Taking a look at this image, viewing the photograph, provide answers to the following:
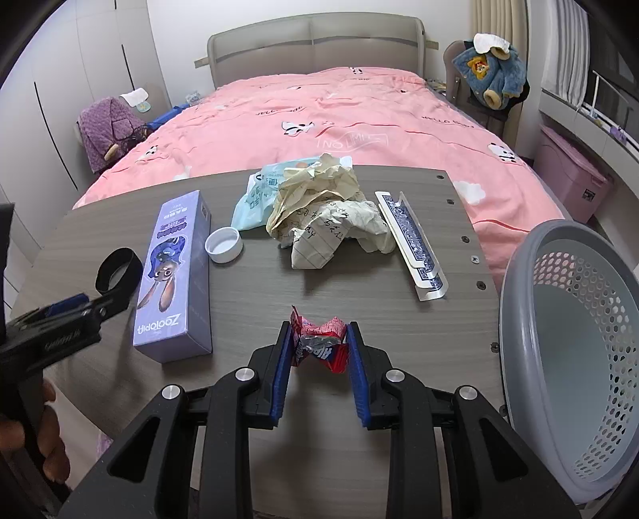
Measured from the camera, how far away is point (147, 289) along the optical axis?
13.4 cm

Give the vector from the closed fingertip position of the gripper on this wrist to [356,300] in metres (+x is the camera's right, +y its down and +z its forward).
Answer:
(0.022, -0.016, 0.025)

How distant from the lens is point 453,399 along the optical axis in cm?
6.4

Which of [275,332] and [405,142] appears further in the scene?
[405,142]

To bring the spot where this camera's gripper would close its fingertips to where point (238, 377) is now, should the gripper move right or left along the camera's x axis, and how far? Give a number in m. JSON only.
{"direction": "left", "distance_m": 0.028}

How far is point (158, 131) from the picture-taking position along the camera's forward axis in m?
0.92

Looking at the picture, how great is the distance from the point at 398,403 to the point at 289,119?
0.69 m

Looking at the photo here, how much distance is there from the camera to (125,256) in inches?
7.52

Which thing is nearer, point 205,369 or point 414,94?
point 205,369

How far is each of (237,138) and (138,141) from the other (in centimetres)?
125.6

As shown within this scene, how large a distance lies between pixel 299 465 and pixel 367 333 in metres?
0.09

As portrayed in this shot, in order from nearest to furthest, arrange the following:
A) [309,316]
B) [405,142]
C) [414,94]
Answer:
[309,316], [405,142], [414,94]

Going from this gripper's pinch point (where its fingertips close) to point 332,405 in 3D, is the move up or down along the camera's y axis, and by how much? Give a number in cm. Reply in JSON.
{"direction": "down", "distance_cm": 3.7}

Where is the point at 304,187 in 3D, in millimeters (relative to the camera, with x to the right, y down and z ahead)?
(-10, -50, 149)

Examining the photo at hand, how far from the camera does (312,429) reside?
108 mm

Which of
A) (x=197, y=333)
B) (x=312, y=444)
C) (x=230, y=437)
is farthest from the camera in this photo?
(x=197, y=333)

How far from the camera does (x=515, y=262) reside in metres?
0.14

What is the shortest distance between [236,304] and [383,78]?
1.63 meters

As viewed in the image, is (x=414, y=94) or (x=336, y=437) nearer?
(x=336, y=437)

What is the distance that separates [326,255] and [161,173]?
0.58m

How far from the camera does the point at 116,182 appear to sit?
21.64 inches

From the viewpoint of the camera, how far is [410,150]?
389 millimetres

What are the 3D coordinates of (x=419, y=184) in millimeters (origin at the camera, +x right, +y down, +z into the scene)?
(102, -86, 228)

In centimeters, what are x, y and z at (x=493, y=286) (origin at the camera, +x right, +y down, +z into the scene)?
(12.8, 1.4, 14.8)

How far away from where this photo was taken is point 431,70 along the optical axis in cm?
144.6

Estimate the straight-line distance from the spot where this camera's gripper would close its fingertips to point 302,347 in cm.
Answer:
2.1

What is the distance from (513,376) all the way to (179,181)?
1.319ft
